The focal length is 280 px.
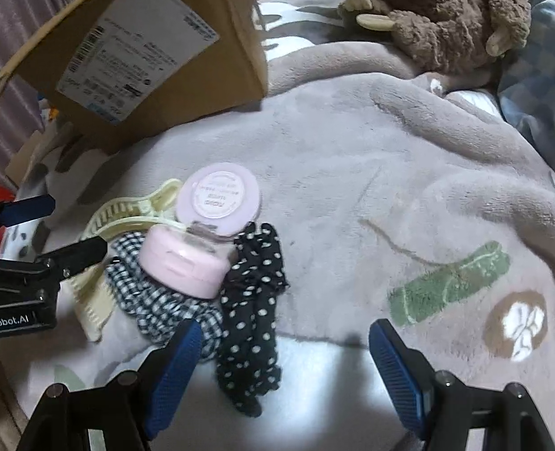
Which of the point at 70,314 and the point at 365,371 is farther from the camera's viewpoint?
the point at 70,314

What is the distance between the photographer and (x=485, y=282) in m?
0.12

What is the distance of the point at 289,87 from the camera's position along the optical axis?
0.668 ft

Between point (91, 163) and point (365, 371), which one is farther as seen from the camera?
point (91, 163)

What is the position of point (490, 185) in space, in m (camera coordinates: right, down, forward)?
(0.137, -0.029, 0.138)

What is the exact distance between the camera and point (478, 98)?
159mm

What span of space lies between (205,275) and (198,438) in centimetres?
9.5

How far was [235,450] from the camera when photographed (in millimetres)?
109

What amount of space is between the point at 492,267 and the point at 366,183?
91 millimetres

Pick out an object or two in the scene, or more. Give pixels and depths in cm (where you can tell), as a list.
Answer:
- brown plush toy (444, 6)
- grey patterned blanket (422, 163): 15.6 cm
- open pink compact (185, 261): 13.7 cm
- gingham scrunchie (163, 301): 13.6 cm
- black polka-dot scrunchie (252, 310): 12.9 cm

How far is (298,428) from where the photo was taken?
11.0 cm

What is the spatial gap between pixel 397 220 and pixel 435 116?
0.09 meters

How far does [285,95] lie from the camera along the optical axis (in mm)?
201

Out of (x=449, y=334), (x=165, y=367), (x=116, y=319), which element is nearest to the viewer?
(x=165, y=367)

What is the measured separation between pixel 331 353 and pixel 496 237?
11.8 centimetres

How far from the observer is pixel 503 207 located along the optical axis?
130 mm

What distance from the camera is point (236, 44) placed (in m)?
0.16

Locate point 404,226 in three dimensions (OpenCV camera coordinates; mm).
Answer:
(70, 0, 143)
